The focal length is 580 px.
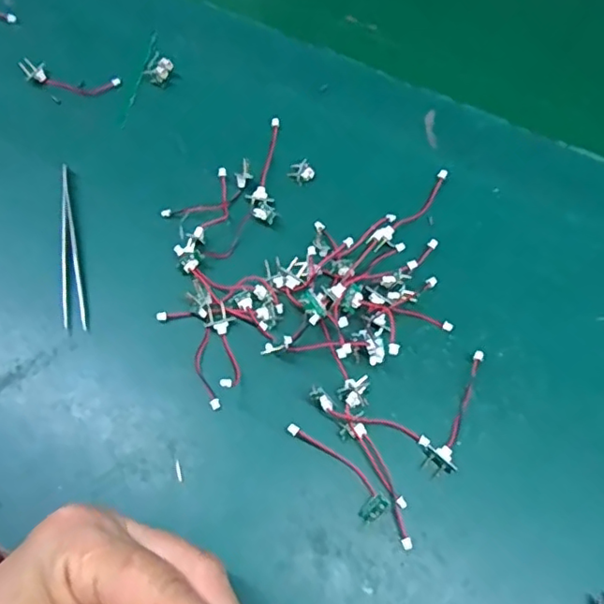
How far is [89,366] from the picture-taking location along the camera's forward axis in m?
0.296

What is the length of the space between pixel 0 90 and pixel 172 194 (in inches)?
5.47

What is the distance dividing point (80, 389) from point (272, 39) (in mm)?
265

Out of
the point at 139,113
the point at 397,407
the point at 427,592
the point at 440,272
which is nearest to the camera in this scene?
the point at 427,592

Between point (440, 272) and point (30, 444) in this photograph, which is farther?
point (440, 272)

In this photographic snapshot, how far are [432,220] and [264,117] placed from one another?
12.2 cm

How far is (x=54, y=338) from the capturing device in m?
0.301

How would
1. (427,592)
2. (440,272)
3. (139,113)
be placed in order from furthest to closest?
(139,113) → (440,272) → (427,592)

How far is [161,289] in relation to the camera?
31.1cm

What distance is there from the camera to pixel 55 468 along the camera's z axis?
0.270 meters

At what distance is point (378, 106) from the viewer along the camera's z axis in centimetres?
38.1

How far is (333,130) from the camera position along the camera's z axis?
370 mm

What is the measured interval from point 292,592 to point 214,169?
230mm

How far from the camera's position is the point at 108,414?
0.936ft

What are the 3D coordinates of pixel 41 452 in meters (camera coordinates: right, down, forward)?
(-0.125, 0.072, 0.273)

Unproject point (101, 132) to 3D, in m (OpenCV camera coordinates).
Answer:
(-0.124, -0.105, 0.357)

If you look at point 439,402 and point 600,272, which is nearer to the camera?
point 439,402

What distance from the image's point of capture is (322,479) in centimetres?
27.5

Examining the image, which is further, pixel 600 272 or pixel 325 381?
pixel 600 272

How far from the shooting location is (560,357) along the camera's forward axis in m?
0.316

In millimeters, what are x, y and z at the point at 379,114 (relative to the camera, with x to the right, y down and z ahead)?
(49, -120, 377)

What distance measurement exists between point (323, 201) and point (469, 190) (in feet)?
0.291

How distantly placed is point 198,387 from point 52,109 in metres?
0.208
